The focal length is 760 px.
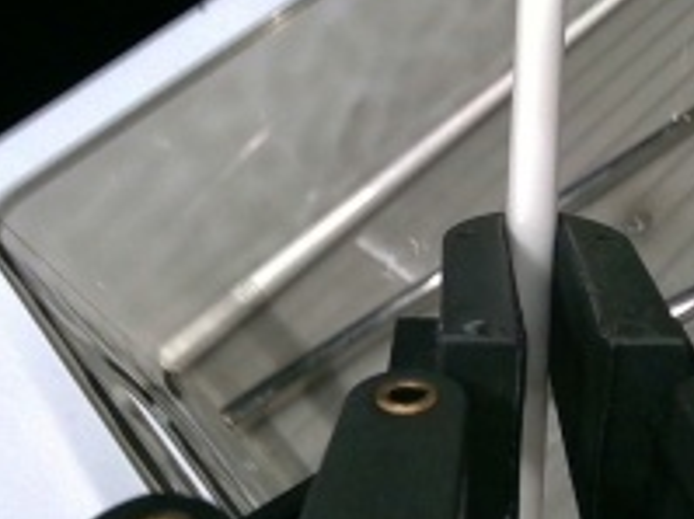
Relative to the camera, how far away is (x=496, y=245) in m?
0.091

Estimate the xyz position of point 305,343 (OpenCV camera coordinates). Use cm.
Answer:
(-1.1, 2.4, 22.4)

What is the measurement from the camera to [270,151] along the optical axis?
0.712 ft

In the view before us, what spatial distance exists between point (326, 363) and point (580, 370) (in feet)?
0.474

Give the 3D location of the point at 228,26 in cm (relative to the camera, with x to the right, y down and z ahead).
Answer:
(-5.0, -10.1, 33.2)

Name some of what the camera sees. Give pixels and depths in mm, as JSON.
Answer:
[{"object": "white chopstick", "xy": [535, 47], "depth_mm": 91}]

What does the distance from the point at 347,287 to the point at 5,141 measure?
180 mm

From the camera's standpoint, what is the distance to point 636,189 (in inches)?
8.60

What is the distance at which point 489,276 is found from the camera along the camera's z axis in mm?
84

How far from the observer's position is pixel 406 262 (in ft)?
0.750

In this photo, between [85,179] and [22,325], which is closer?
[85,179]

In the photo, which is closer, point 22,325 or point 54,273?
point 54,273

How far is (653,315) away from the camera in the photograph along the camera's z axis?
0.073 m

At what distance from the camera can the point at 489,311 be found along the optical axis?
7.7cm

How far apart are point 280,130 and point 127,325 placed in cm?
6.9

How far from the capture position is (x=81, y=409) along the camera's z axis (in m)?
0.240

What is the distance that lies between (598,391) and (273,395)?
0.153 metres

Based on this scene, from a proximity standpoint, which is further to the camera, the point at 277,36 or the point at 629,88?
the point at 629,88
